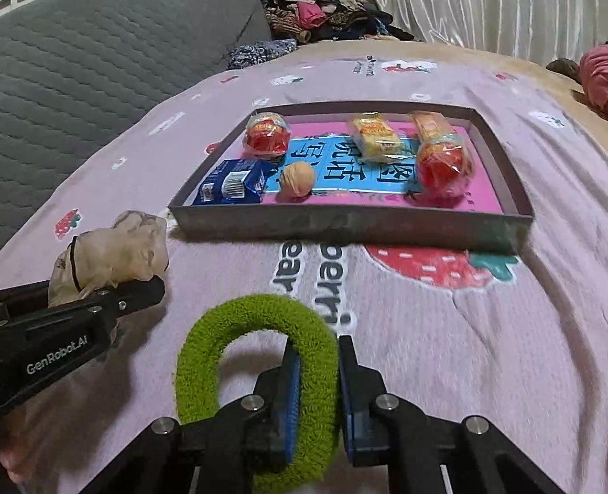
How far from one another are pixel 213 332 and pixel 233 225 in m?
0.13

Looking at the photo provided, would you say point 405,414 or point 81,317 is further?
point 81,317

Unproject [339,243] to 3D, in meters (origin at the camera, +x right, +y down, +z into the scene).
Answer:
(0.026, -0.003, 0.219)

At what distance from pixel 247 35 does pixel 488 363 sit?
1547mm

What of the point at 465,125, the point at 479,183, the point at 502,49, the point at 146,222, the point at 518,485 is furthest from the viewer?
the point at 502,49

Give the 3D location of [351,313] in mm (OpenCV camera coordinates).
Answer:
(27, 39, 167)

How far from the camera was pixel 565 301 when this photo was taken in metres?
0.13

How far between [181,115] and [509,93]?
668 millimetres

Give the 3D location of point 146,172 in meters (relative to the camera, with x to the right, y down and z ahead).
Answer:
(-0.225, -0.110, 0.368)

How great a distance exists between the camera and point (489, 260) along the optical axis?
17.9cm

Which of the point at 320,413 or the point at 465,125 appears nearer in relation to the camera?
the point at 320,413

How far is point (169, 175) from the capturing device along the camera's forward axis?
34.4 cm

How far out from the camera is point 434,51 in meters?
0.87

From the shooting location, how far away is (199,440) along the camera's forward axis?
62 millimetres

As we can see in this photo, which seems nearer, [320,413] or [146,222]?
[320,413]

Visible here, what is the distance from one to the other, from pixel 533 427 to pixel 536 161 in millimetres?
296

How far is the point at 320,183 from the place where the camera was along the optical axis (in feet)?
0.89

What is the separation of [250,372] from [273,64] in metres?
0.90

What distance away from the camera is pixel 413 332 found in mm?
148

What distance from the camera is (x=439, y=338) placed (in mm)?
141

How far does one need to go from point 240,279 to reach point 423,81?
50.9cm

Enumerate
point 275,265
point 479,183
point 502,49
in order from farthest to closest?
1. point 502,49
2. point 479,183
3. point 275,265

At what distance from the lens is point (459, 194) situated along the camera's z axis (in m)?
0.21
